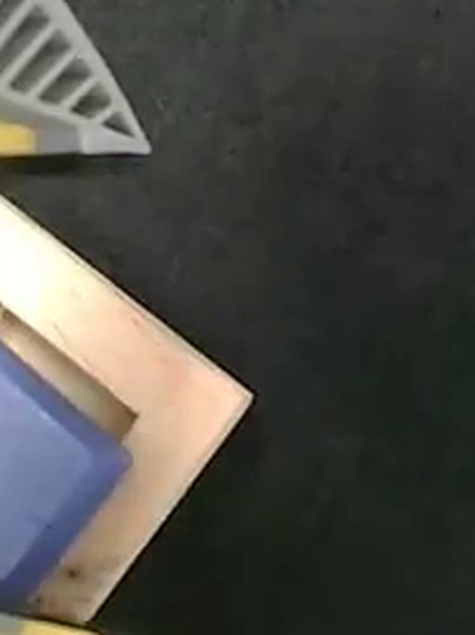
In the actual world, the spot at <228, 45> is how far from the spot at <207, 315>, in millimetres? 34 millimeters
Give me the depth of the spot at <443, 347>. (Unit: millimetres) 124 millimeters
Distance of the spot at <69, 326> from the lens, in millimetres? 129 millimeters
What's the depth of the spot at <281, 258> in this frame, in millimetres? 128 millimeters
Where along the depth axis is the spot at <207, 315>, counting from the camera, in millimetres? 129 millimeters
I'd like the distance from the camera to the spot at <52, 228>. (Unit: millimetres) 134 millimeters
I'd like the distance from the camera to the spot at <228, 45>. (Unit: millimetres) 132 millimeters
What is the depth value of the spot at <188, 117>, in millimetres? 132 millimeters
